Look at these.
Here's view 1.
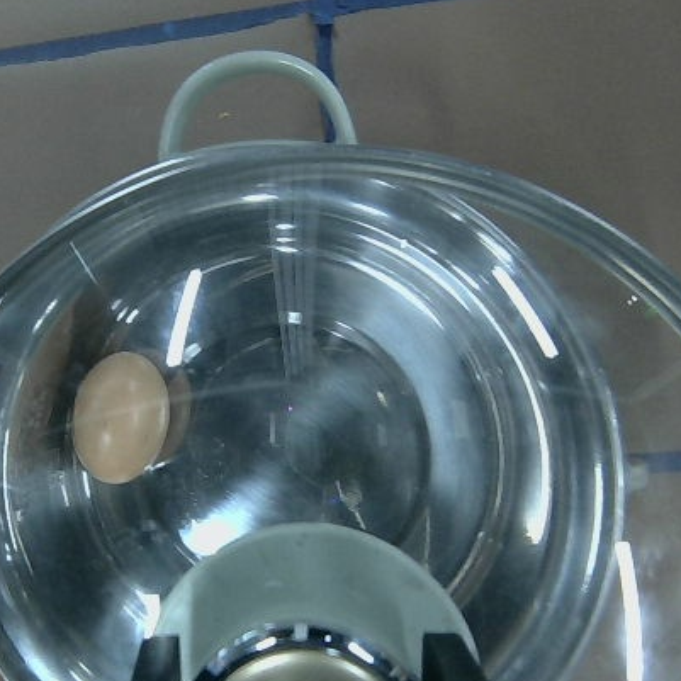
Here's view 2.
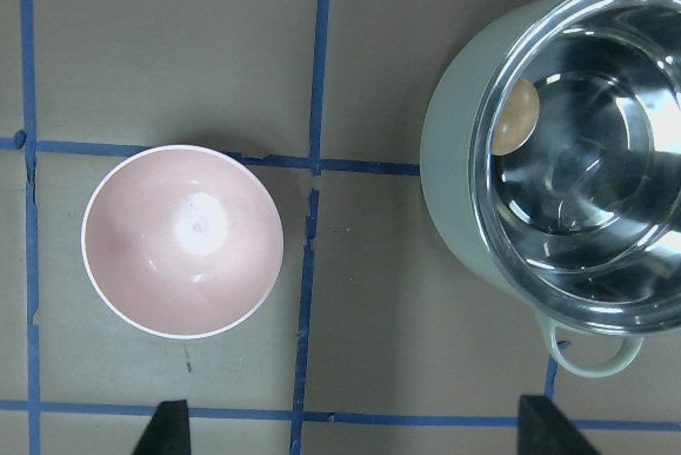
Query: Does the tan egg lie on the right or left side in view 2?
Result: right
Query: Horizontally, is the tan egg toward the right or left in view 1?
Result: left
